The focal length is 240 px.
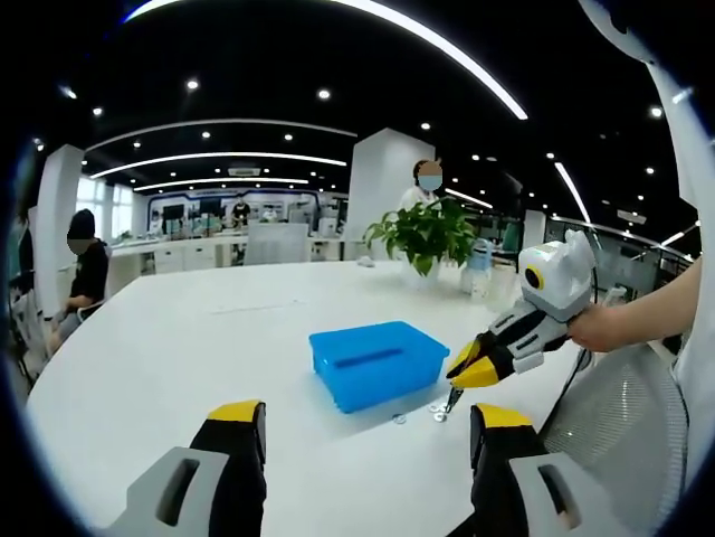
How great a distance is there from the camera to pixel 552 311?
0.181 m

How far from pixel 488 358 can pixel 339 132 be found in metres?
4.046

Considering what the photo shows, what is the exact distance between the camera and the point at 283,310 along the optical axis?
0.544 m

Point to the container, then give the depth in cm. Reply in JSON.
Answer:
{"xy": [374, 360], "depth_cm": 36.5}

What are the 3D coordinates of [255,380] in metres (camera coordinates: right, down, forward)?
(-0.161, 0.126, 0.285)

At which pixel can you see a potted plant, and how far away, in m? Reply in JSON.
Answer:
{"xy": [425, 235], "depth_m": 0.697}

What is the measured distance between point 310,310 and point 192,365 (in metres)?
0.316

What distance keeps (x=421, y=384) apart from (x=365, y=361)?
9.6 centimetres

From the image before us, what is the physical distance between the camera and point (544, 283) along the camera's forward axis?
0.178m

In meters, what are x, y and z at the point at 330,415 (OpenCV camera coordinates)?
(-0.047, 0.146, 0.246)

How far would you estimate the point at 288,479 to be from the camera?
0.154m

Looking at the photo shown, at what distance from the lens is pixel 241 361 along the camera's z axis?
12.60 inches

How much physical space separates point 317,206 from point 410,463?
16.488 feet

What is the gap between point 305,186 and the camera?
178.22 inches

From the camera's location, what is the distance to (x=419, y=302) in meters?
0.685

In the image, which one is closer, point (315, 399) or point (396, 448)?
point (396, 448)

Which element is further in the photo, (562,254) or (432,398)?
(432,398)

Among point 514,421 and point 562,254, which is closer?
point 514,421

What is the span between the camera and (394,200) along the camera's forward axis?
296.8 centimetres
